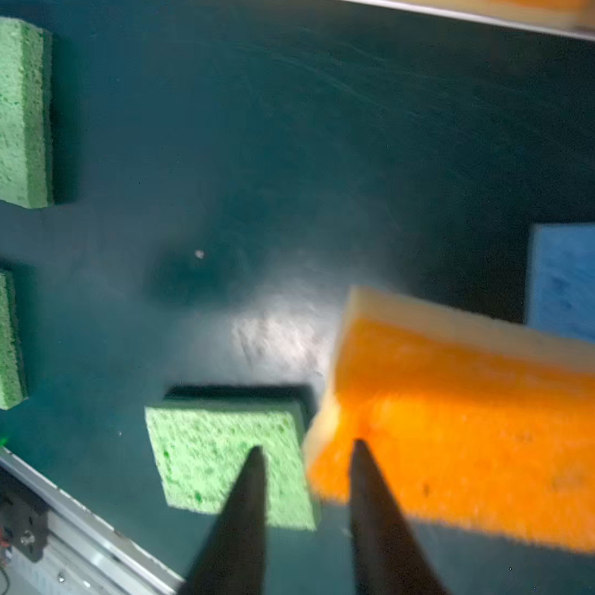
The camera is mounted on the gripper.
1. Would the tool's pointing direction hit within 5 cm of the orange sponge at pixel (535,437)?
no
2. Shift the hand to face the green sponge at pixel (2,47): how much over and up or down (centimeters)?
19.7 cm to the left; 9.3 cm up
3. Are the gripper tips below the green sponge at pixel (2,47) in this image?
yes
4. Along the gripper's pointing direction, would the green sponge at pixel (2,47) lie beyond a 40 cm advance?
no
